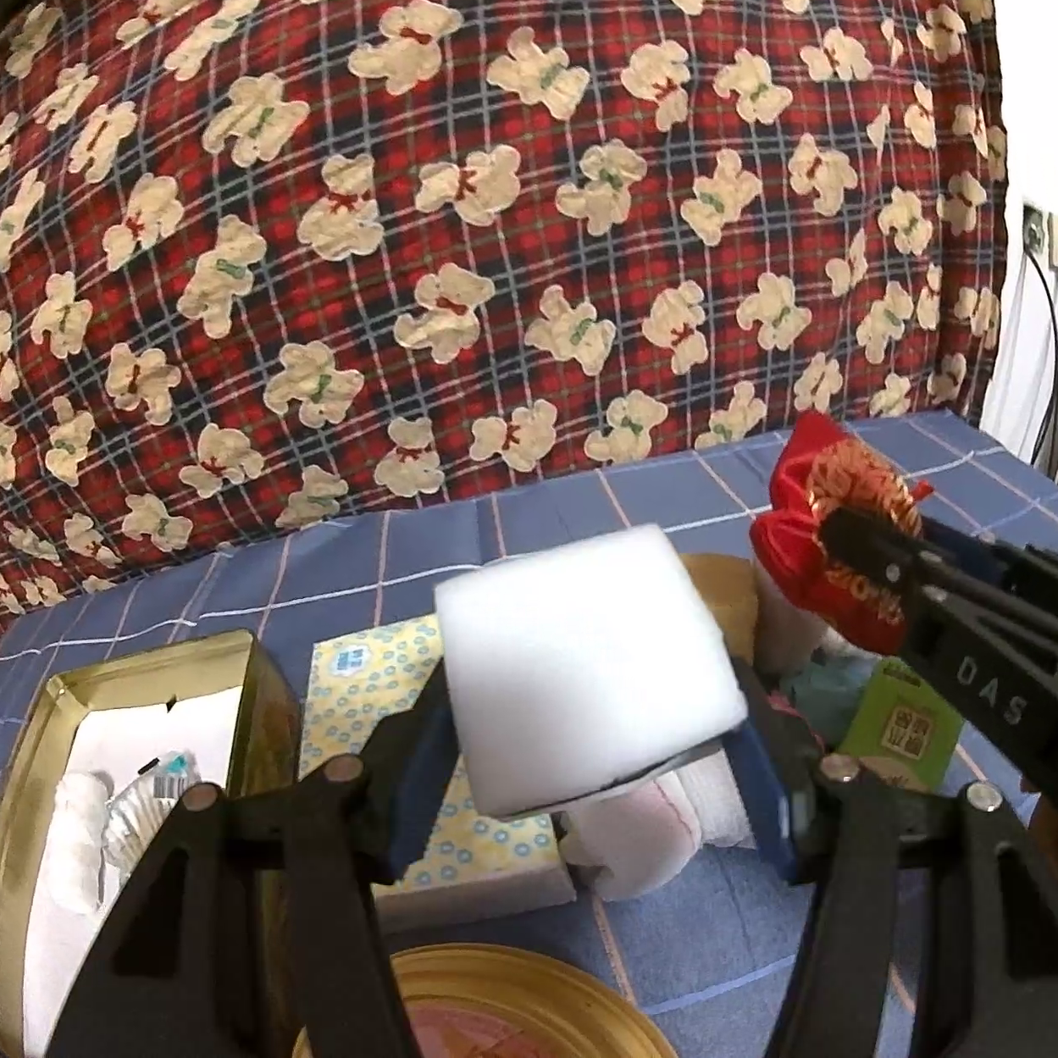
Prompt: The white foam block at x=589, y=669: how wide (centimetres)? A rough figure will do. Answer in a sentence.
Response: The estimated width of the white foam block at x=589, y=669 is 6 centimetres.

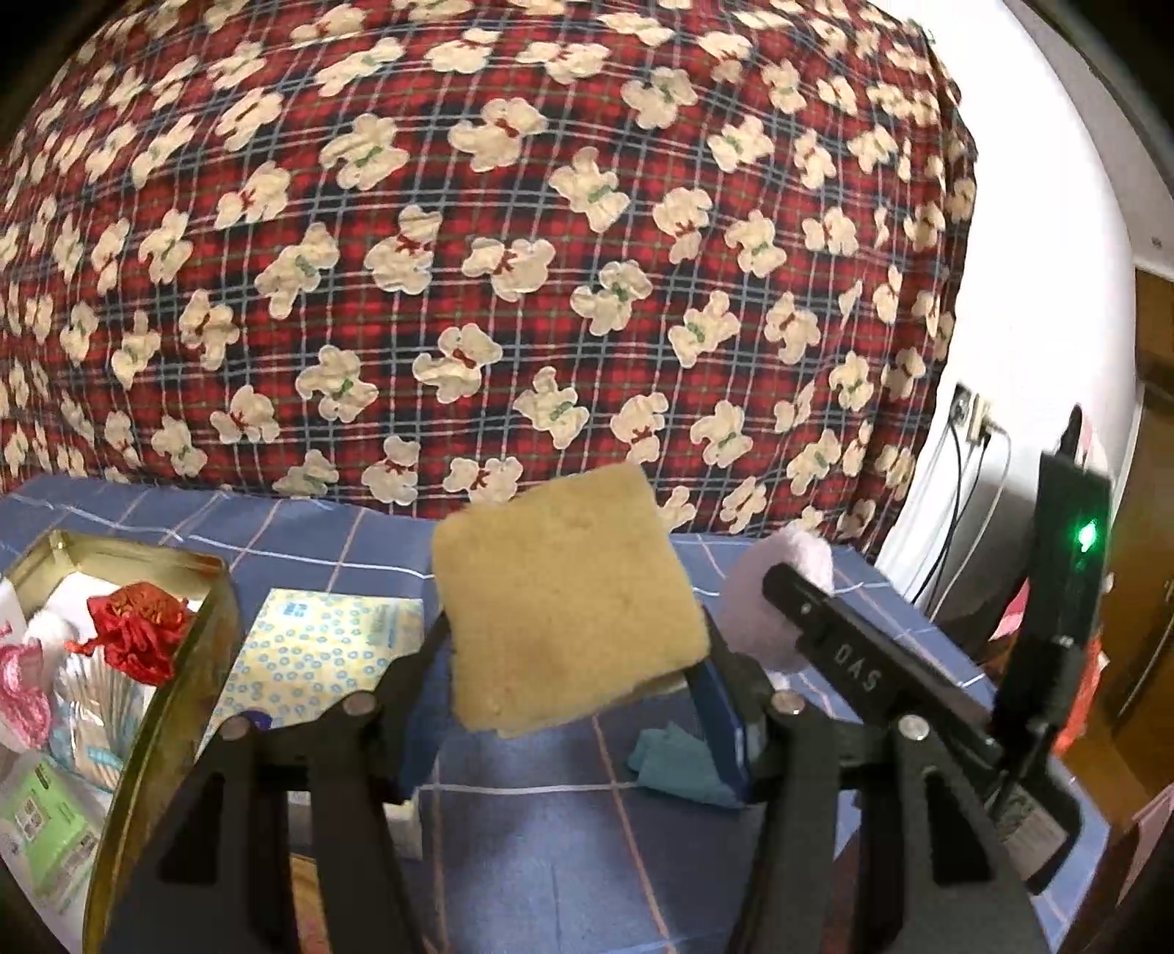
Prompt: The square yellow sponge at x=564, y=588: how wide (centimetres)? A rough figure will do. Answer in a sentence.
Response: The estimated width of the square yellow sponge at x=564, y=588 is 6 centimetres.

